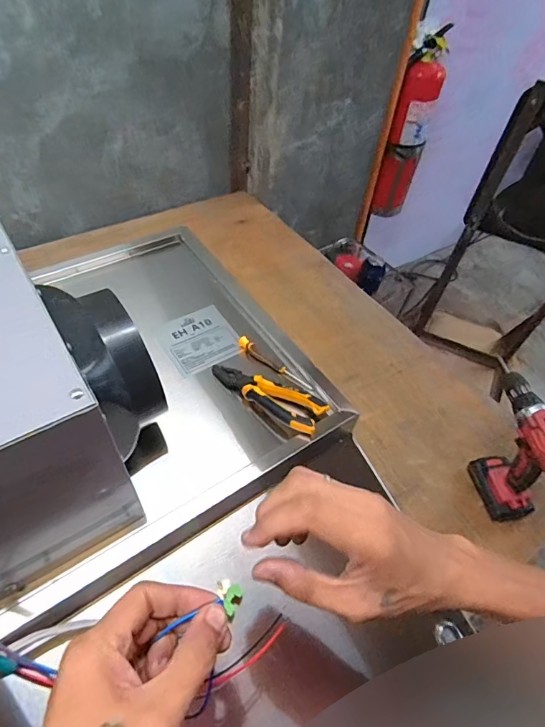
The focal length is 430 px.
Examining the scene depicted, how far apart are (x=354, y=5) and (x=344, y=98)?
0.218 m

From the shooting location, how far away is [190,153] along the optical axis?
126.7 centimetres

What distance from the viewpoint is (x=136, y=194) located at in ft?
4.121

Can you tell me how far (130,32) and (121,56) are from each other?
0.053m

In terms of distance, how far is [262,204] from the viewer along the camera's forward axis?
1.374 m

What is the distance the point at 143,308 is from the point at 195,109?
2.650 feet

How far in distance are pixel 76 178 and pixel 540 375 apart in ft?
7.069

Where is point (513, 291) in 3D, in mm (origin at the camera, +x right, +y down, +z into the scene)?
(1455, -435, 2570)

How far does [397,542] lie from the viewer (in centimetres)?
26.8

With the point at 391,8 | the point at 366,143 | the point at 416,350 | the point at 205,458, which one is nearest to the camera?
the point at 205,458

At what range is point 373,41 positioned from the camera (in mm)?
1220

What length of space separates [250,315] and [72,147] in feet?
2.592

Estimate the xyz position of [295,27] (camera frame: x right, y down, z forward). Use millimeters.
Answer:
(57, -824, 1045)

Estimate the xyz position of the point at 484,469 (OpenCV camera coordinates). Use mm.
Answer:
(390, 196, 785)

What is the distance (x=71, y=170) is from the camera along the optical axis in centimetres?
111.4

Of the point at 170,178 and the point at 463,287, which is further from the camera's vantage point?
the point at 463,287

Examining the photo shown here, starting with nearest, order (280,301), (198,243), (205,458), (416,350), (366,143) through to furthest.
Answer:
(205,458) → (198,243) → (416,350) → (280,301) → (366,143)

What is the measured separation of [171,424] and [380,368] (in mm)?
528

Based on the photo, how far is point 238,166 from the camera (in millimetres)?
1383

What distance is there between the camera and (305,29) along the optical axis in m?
1.058

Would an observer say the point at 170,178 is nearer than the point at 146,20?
No

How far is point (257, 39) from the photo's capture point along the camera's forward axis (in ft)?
3.619

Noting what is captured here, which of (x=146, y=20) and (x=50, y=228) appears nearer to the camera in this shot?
(x=146, y=20)
